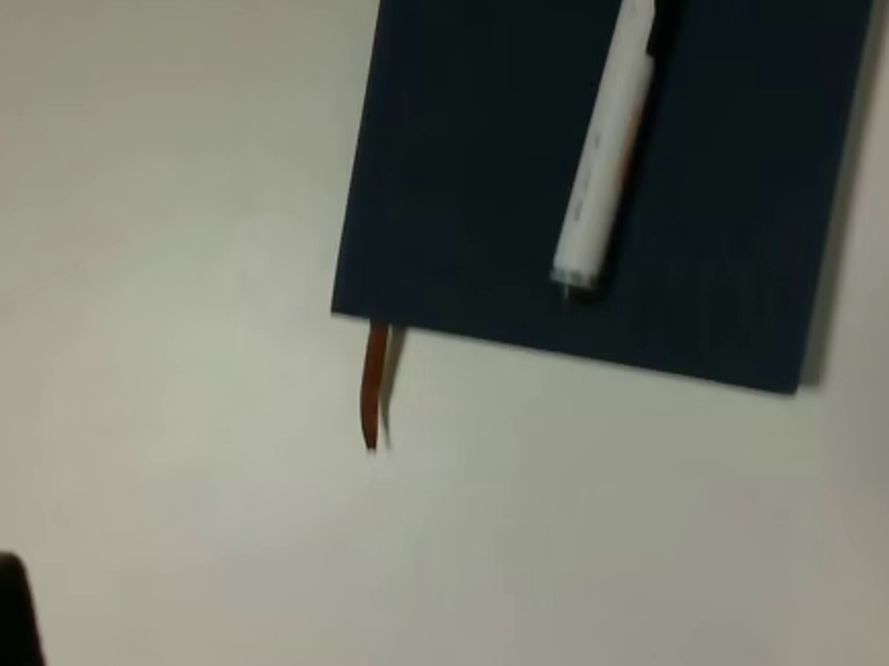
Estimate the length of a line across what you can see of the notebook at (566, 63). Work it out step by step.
Actual size: about 14.9 cm
Endpoints: (376, 30), (849, 113)
Size in pixels = sqrt((849 - 376)^2 + (113 - 30)^2) = 480 px
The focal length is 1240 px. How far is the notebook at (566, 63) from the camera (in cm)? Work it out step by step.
Depth = focal length * actual size / size in pixels = 1240 * 14.9 / 480 = 38.5 cm
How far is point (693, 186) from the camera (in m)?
0.381
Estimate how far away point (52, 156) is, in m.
0.427
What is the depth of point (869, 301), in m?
0.390
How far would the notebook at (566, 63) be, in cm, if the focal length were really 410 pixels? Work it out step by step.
Depth = focal length * actual size / size in pixels = 410 * 14.9 / 480 = 12.7 cm
